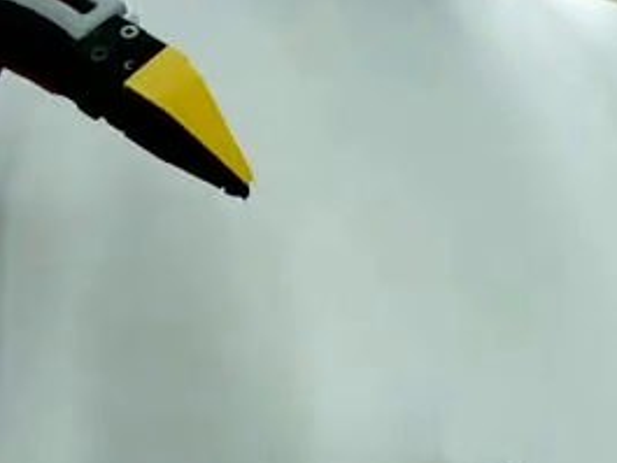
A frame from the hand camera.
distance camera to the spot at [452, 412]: 19.8 centimeters
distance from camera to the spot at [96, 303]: 22.6 centimeters
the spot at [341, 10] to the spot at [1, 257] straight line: 32.3 centimeters
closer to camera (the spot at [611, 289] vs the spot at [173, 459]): the spot at [173, 459]
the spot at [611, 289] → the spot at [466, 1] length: 31.8 centimeters
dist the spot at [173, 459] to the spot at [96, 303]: 8.9 centimeters
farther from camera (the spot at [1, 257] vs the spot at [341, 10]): the spot at [341, 10]
